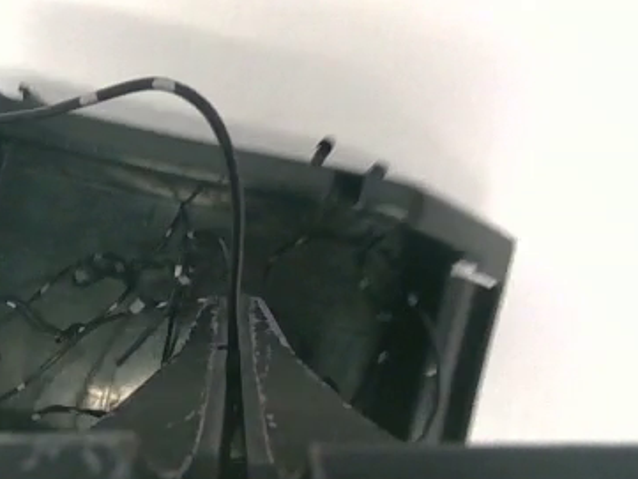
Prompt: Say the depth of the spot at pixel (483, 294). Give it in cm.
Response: It's 20.0 centimetres away.

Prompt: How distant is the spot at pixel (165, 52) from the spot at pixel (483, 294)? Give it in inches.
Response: About 5.3 inches.

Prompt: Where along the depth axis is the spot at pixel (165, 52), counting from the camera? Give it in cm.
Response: 23.8 centimetres.

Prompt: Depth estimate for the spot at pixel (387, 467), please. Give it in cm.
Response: The depth is 3.3 centimetres.

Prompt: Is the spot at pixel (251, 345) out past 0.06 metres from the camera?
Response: yes

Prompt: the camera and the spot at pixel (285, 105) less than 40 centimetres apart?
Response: yes

